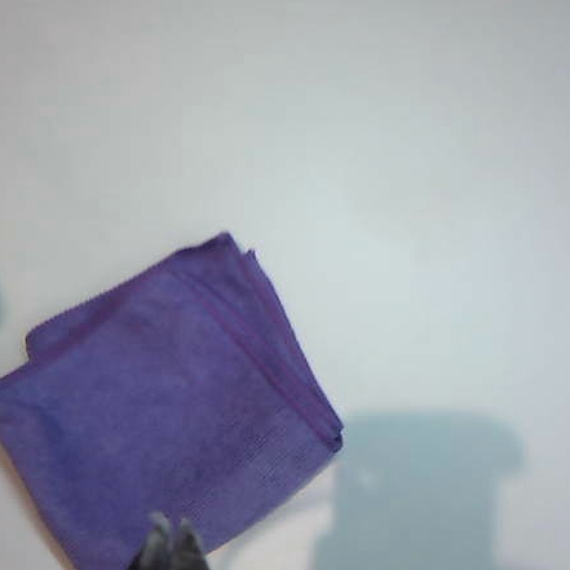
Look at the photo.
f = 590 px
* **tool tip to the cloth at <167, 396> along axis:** 18.9 cm
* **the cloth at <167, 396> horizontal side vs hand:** left
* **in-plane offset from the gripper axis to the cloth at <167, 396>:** left by 3.1 cm, down by 13.5 cm
